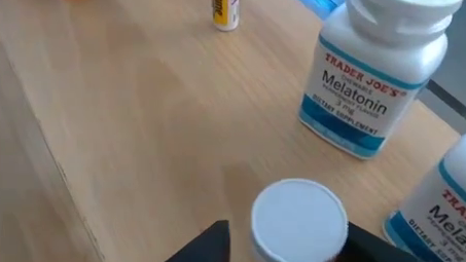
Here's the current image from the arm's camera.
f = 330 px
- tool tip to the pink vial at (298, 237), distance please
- 21 millimeters
